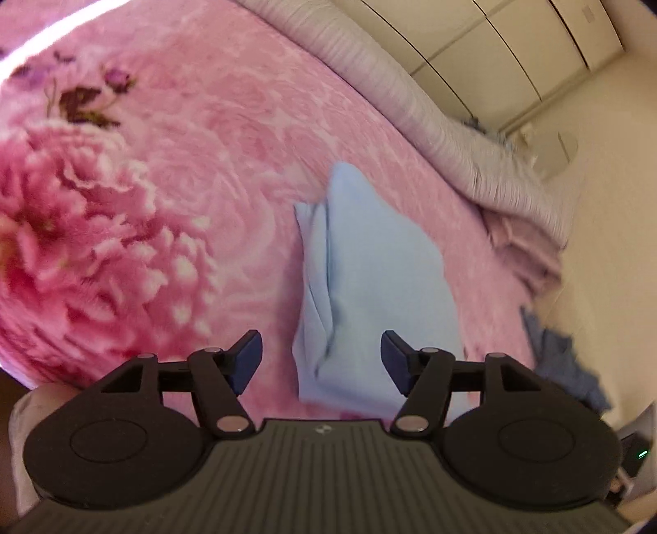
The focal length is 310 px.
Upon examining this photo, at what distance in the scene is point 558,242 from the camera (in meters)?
1.01

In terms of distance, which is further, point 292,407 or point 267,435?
point 292,407

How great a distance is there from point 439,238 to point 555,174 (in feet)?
5.25

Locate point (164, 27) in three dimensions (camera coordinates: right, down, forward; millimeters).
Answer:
(-229, -346, 305)

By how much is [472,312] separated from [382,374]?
39.9 centimetres

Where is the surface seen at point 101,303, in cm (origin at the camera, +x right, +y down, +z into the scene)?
(-12.0, 2.0, 13.7)

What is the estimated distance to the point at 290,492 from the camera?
0.142 ft

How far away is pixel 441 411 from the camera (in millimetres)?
66

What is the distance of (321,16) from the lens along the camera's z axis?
0.61m

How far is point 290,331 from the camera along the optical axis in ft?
0.73

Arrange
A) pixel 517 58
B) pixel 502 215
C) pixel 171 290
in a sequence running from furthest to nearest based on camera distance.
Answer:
pixel 517 58, pixel 502 215, pixel 171 290

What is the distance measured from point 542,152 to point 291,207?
7.085ft

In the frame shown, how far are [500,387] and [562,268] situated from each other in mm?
1435

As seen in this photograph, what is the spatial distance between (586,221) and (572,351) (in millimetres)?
962

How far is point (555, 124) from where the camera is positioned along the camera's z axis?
159.9 centimetres

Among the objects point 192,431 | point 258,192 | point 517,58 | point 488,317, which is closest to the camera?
point 192,431

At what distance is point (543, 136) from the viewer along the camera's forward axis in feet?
5.43

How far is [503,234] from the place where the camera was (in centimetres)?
94.9

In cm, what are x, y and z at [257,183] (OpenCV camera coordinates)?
(-6.0, -7.7, 27.9)

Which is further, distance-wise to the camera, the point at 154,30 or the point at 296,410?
the point at 154,30

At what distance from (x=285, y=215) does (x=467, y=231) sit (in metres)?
0.70

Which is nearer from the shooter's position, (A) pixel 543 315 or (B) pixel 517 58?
(A) pixel 543 315

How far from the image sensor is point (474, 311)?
53.5 centimetres
